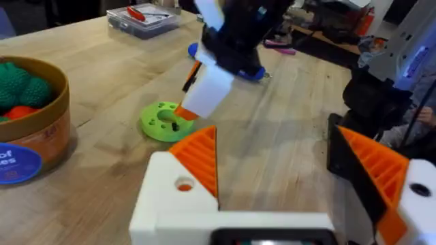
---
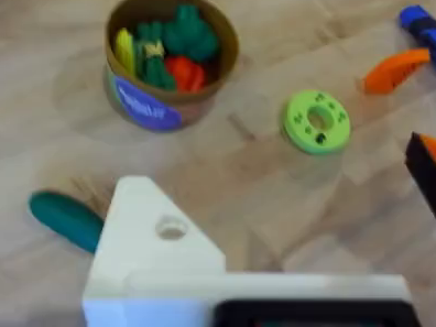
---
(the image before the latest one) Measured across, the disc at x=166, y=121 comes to 87 mm.
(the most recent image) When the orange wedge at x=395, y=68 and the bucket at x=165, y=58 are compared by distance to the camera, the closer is the bucket.
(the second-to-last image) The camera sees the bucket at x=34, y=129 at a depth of 252 mm.
